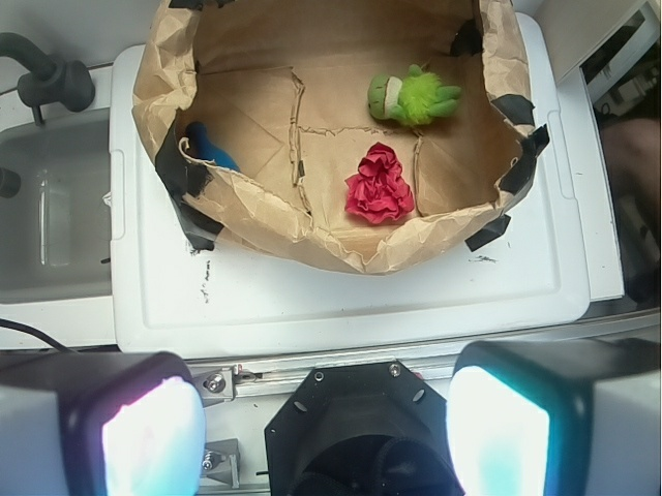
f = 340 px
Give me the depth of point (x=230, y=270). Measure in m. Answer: 0.29 m
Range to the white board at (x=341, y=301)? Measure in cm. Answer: 28 cm
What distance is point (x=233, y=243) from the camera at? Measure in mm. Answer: 281 mm
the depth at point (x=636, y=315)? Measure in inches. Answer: 11 in
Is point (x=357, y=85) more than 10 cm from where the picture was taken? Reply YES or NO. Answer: YES
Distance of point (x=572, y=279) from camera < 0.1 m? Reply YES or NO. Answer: NO
